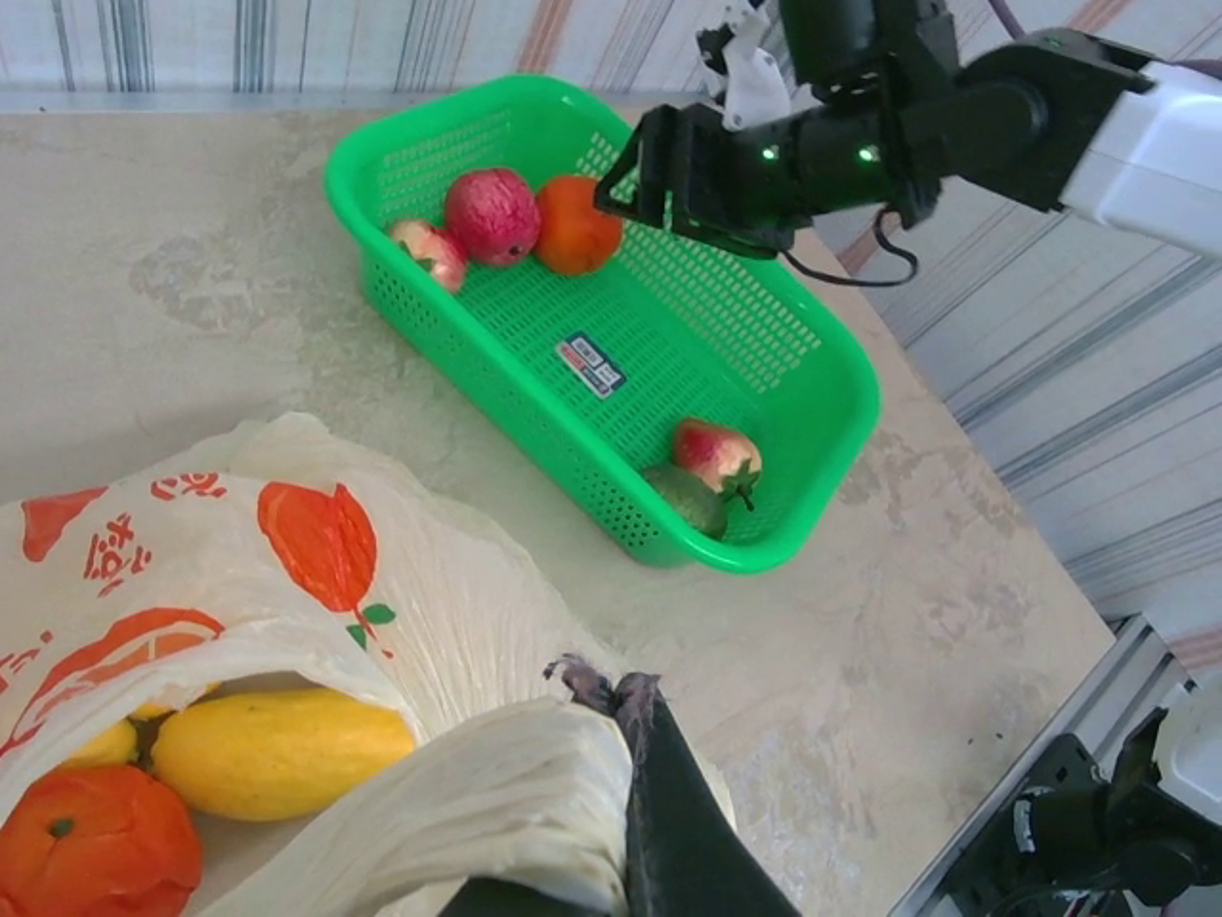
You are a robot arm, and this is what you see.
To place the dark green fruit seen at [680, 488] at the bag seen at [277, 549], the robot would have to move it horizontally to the left in the image.
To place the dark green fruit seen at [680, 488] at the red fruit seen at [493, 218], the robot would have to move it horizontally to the left in the image.
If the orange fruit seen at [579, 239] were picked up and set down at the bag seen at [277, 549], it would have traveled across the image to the left.
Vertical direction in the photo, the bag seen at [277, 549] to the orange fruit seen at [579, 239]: up.
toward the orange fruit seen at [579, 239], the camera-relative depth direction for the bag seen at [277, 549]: farther
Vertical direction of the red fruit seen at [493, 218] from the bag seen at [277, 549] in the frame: up
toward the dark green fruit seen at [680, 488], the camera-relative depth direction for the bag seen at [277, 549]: farther
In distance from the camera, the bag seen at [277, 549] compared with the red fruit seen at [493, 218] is closer.
